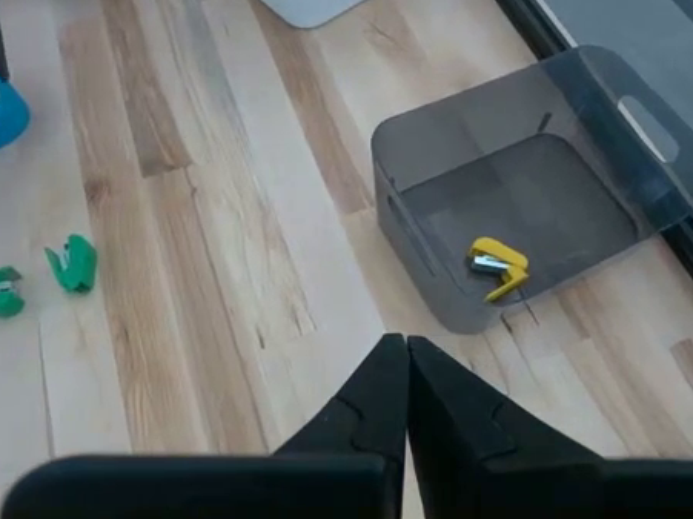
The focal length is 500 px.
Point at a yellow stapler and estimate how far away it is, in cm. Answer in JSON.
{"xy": [497, 260], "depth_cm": 34.6}
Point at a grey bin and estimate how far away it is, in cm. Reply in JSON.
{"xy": [520, 165], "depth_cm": 40.3}
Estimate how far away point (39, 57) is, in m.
0.434
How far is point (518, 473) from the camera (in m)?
0.050
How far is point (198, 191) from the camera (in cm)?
38.4
